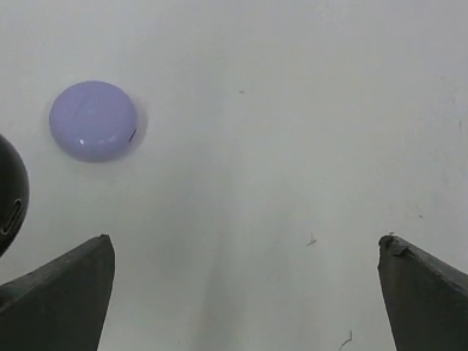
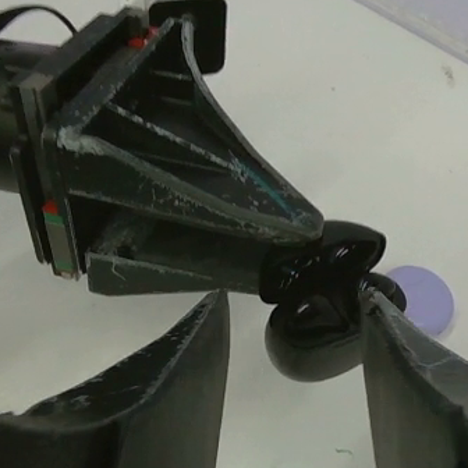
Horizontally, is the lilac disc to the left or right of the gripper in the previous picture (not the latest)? left
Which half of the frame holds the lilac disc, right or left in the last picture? right
